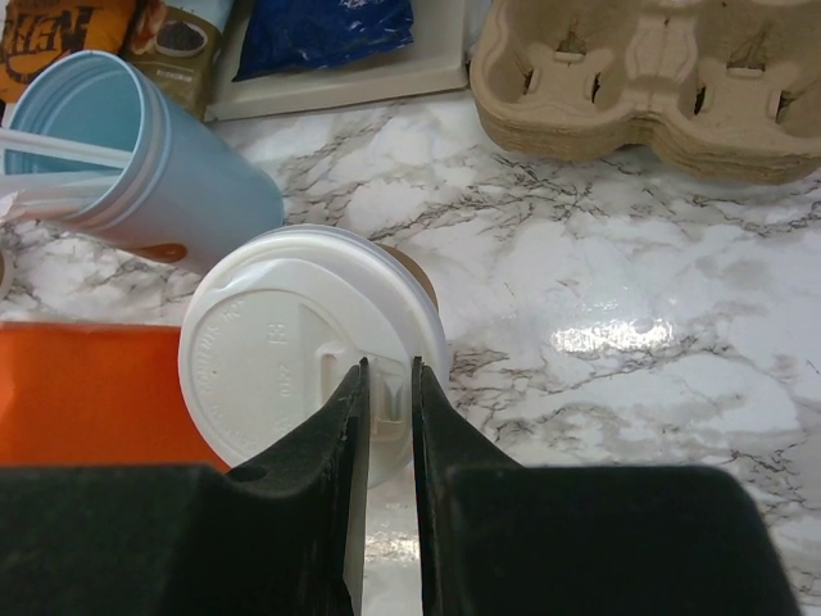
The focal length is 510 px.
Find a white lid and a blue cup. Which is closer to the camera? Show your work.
White lid: pixel (309, 300), depth ~ 14.4 cm
Blue cup: pixel (189, 199), depth ~ 32.1 cm
Compare the depths: 14.4 < 32.1
Closer: white lid
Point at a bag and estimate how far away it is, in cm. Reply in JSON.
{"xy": [44, 32], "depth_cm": 42.8}
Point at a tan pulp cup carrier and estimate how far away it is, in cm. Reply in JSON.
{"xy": [711, 82], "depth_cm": 31.5}
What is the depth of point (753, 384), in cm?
31.7
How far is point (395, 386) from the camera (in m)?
0.144
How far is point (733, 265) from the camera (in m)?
0.331
